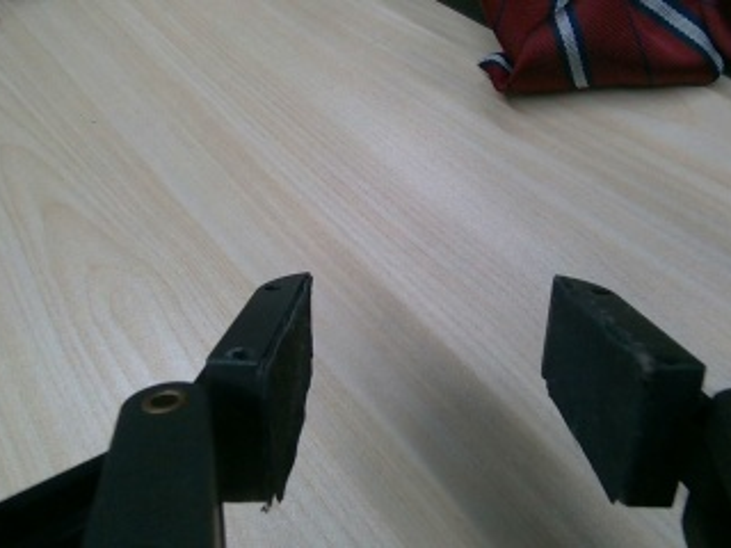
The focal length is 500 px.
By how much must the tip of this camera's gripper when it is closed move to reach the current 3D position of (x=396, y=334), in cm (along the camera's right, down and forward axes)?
(-0.3, 1.1, 3.0)

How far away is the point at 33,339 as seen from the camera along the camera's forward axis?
0.165 metres

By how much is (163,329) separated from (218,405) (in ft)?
0.321

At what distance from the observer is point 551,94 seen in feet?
0.535

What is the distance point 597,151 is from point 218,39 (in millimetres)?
154

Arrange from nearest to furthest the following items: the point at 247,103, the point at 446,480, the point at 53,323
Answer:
1. the point at 446,480
2. the point at 53,323
3. the point at 247,103

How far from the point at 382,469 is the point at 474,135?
0.107 metres

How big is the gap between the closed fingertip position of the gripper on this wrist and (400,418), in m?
0.039

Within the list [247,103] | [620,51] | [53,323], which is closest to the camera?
[620,51]

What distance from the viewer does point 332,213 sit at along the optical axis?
16.2 centimetres

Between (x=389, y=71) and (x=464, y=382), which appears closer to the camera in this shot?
(x=464, y=382)

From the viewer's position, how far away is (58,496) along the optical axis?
63 millimetres

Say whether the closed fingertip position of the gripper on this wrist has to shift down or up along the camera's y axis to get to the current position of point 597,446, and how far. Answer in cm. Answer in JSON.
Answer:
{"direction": "down", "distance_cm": 2.1}

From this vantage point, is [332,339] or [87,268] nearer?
[332,339]

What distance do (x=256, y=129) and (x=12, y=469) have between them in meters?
0.132

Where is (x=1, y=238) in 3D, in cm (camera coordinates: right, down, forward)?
(-13.3, -1.3, 18.5)

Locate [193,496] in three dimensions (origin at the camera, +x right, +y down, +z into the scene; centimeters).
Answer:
(-1.8, 2.3, 5.1)

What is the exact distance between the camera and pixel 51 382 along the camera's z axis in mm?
157

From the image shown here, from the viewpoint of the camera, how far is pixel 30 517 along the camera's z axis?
6.1cm

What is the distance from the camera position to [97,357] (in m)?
0.158

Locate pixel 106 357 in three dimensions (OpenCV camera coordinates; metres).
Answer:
(-0.081, 0.026, 0.157)

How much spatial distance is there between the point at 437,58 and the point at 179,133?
10.0 centimetres

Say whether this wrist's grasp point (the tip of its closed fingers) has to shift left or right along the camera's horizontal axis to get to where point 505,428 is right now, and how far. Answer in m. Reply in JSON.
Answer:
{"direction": "right", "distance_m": 0.024}

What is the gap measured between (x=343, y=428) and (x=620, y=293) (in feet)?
0.276

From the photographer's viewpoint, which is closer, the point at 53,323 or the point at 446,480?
the point at 446,480

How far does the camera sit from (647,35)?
14.5cm

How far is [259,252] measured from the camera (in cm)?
16.1
